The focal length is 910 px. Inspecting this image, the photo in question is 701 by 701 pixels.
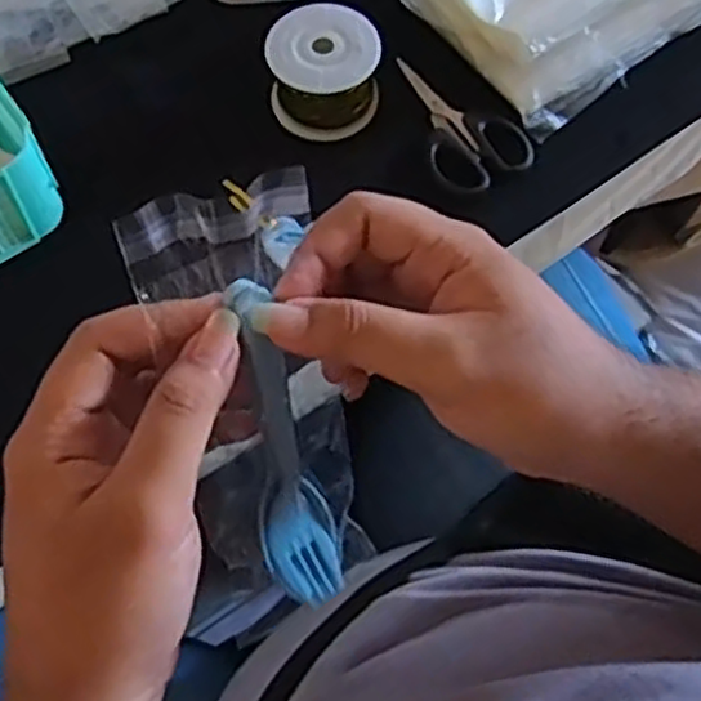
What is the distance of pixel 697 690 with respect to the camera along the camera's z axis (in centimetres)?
32.1

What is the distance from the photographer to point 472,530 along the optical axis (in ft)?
1.496

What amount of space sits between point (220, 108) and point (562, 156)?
0.214m

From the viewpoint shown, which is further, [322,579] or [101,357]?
[322,579]

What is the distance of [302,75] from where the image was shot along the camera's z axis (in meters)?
0.515

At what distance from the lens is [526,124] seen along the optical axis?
21.75 inches

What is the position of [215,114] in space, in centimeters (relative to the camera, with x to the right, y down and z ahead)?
(-8.5, -15.0, 55.9)

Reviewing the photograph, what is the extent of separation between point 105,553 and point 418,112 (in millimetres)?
369

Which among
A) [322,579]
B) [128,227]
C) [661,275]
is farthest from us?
[661,275]

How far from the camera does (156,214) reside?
0.904 feet

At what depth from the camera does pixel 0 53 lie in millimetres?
569

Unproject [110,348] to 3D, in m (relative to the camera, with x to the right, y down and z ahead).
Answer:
(-0.079, -0.001, 0.297)

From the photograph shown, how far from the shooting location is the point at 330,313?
29.9cm

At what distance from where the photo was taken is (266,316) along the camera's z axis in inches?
11.82

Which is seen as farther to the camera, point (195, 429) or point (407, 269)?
point (407, 269)

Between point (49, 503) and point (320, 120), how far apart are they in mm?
324

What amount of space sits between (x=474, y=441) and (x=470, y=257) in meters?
0.062

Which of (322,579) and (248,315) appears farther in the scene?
(322,579)

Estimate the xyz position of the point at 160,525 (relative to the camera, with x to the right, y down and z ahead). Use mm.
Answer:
(-57, 51, 277)

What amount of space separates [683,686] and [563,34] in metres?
0.376

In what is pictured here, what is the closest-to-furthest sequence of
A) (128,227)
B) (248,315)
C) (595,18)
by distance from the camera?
(128,227)
(248,315)
(595,18)

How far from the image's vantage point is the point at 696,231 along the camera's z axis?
1.019 metres

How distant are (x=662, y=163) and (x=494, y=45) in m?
0.149
